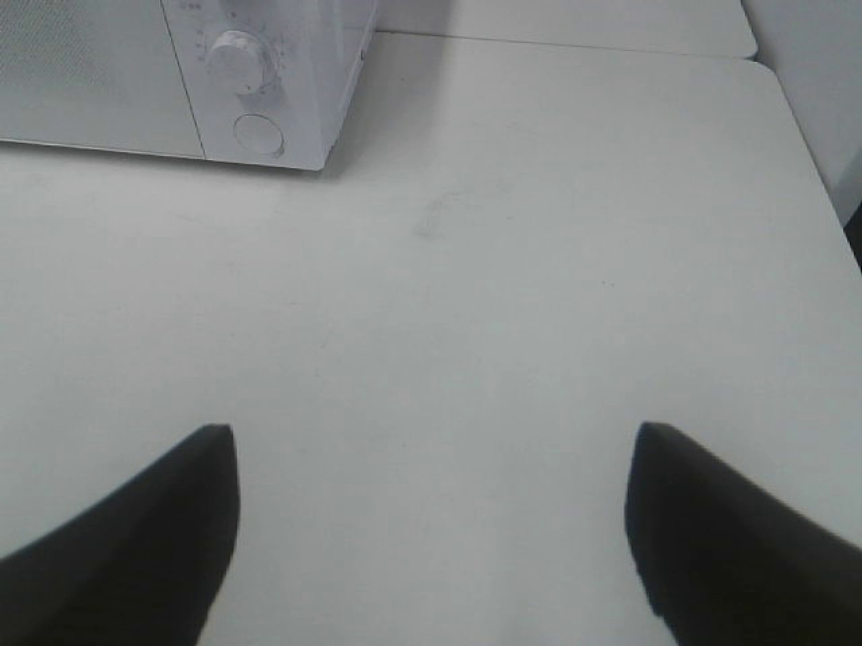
In a 180-degree rotated copy of this photo, is the gripper to the left of the round white knob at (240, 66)?
Yes.
If this photo were rotated a quarter turn anticlockwise, which part would the round white knob end up in, bottom or top?
Bottom.
Which side edge of the frame is the round button at (259, 135) farthest from: right or left?
Right.
